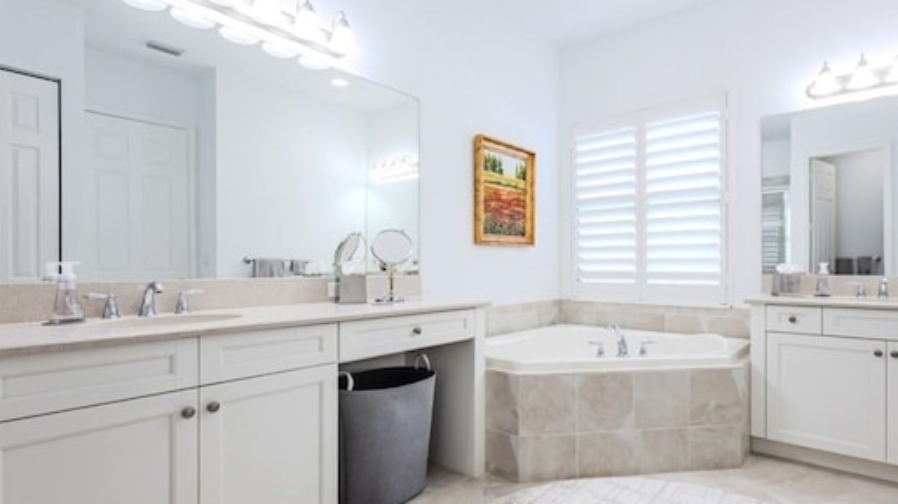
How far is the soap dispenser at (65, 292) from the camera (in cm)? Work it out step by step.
Edges: (60, 260), (66, 323)
Real span ~ 18.8 cm
Apparent span = sqrt((66 - 60)**2 + (323 - 260)**2) = 63 px
Focal length ~ 500 px
Distance from the camera = focal length * real span / apparent span = 500 * 18.8 / 63 = 149.2 cm
